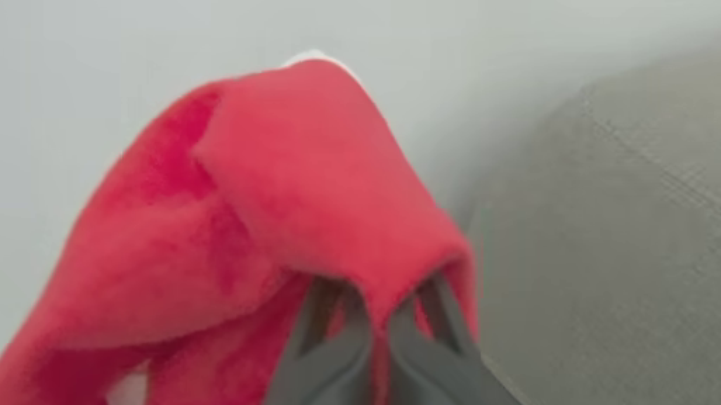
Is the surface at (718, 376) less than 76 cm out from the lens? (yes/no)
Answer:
yes
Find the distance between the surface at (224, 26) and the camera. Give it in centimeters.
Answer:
I'd say 41.4 cm.
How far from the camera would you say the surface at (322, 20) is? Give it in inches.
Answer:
17.8 in, roughly.
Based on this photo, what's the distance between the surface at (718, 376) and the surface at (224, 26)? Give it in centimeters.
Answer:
Best guess: 35.5 cm.
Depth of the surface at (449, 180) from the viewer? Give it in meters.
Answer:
The camera is 0.645 m from the surface at (449, 180).
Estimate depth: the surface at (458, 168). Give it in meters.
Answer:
0.645 m.
